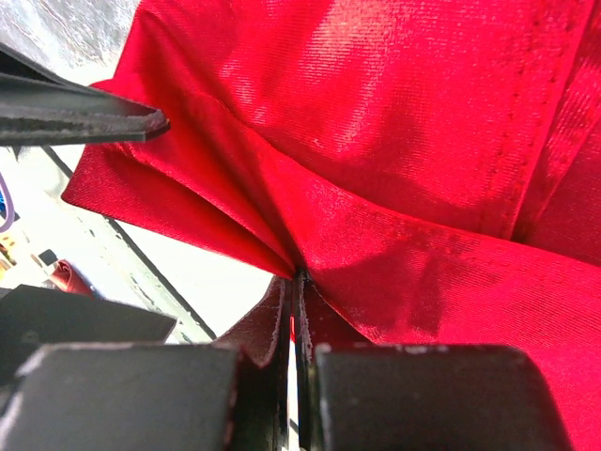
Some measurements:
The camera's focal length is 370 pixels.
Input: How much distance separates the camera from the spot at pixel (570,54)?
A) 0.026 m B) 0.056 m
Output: B
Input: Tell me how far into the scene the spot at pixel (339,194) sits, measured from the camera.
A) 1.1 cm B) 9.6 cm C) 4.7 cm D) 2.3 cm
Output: B
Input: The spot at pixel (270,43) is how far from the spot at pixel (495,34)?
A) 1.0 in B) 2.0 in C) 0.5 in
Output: B
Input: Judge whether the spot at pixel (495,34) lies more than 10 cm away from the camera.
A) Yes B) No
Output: B
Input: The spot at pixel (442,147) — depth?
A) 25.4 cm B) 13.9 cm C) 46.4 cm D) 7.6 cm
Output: D
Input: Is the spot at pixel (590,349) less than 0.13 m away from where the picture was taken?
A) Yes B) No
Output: A
